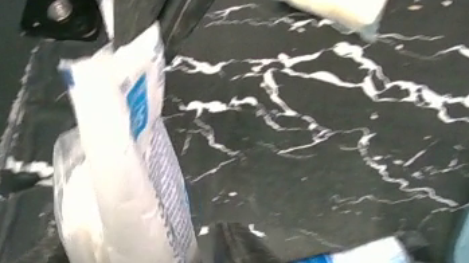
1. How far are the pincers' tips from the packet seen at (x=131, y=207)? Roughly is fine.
roughly 5 cm
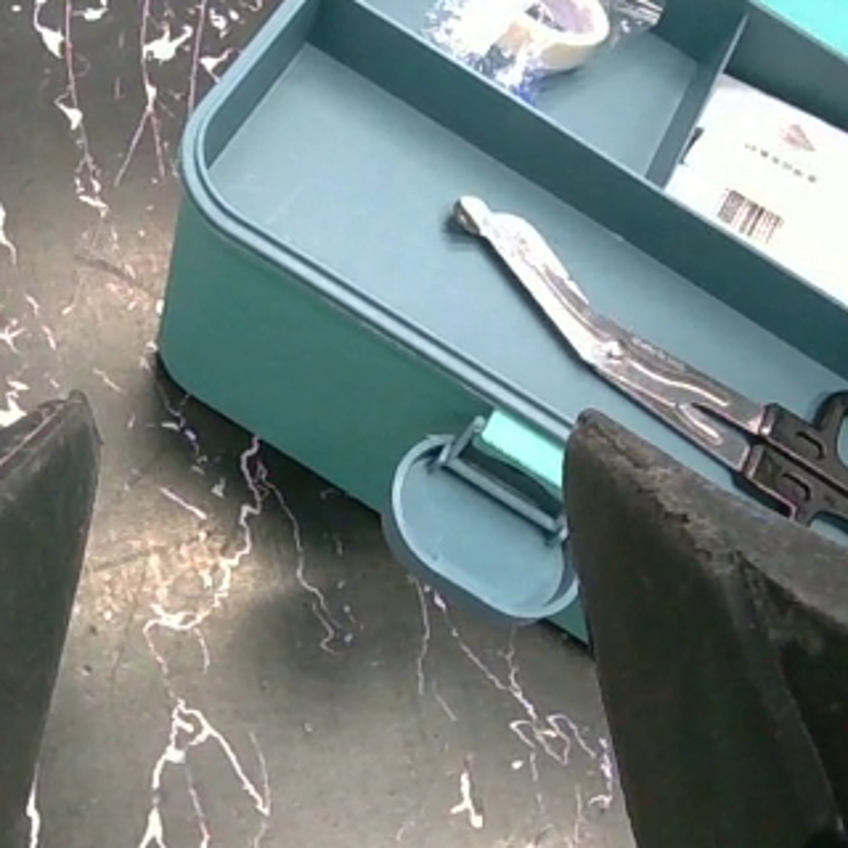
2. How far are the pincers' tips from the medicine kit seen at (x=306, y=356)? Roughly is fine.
roughly 11 cm
